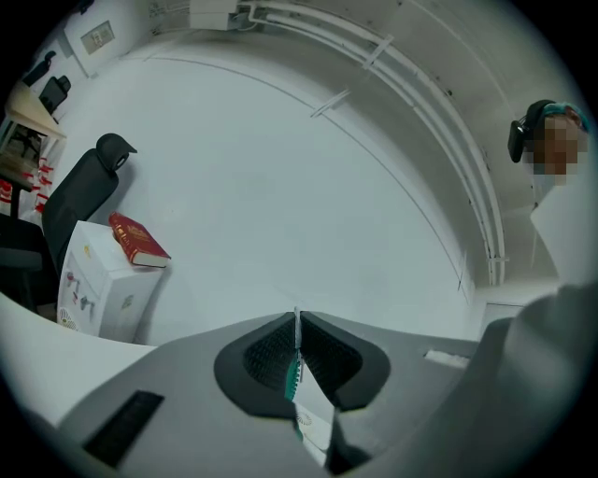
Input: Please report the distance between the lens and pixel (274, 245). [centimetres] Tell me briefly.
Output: Roughly 64.1 centimeters from the viewpoint.
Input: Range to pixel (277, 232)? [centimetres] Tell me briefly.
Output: Approximately 65.1 centimeters.
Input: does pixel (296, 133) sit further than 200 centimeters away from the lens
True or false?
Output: False.
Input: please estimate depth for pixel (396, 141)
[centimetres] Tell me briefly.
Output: It's roughly 112.0 centimeters from the lens.
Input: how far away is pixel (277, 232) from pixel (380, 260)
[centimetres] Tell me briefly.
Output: ~65.1 centimeters
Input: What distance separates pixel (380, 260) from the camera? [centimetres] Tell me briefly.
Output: About 80.2 centimeters from the camera.
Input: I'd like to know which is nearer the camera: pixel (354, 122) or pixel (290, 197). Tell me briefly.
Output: I'd say pixel (290, 197).
